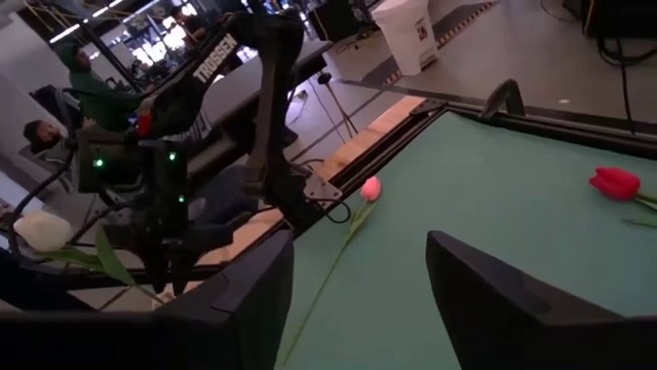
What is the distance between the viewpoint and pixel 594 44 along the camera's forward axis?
6.747 feet

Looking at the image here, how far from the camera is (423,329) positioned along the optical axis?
392mm

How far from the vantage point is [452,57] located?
286.2 cm

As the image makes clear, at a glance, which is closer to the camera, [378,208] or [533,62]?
[378,208]

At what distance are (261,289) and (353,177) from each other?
60.5cm

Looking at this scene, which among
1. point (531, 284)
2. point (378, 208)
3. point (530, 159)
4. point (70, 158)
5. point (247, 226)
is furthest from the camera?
point (247, 226)

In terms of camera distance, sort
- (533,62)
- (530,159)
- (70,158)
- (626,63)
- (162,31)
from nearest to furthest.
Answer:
1. (70,158)
2. (530,159)
3. (626,63)
4. (533,62)
5. (162,31)

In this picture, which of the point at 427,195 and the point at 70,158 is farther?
the point at 427,195

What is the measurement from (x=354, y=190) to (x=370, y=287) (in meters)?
0.221

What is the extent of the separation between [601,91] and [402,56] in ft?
5.079

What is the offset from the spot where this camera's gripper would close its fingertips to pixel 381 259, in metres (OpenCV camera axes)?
(0.064, 0.090, 0.388)

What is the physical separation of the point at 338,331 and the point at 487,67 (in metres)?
2.586

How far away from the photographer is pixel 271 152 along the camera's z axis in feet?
1.806

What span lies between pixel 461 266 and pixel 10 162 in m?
5.703

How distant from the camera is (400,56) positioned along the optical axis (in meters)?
2.916

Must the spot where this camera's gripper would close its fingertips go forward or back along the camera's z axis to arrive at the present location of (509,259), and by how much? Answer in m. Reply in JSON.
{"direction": "forward", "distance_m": 0.295}

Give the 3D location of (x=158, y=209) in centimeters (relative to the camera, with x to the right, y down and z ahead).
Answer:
(-20.8, 2.7, 39.9)

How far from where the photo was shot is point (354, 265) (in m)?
0.512

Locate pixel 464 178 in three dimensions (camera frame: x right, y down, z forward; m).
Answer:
(0.215, -0.013, 0.537)

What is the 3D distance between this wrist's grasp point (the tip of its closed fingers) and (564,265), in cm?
36.7

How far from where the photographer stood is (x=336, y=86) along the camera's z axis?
366.9 centimetres

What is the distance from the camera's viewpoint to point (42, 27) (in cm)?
390.3

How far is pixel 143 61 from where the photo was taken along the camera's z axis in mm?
3778

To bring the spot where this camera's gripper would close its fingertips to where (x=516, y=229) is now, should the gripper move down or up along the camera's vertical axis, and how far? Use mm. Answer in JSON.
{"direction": "down", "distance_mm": 37}

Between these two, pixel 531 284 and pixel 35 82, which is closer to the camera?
pixel 531 284

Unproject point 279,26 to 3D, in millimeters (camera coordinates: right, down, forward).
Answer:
(-82, -252, 522)

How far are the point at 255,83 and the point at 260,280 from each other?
3.648ft
